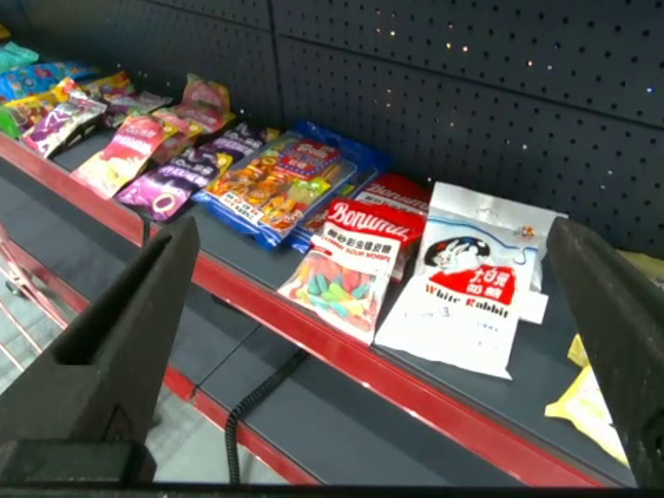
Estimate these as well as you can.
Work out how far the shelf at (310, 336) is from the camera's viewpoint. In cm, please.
52.3 cm.
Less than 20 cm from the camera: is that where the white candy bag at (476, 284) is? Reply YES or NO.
NO.
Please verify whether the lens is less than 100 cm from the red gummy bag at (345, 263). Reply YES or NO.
YES.
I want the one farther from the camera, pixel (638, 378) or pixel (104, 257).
Pixel (104, 257).
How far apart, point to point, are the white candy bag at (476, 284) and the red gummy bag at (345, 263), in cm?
15.0 cm.
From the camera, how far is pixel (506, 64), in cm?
52.2 cm.
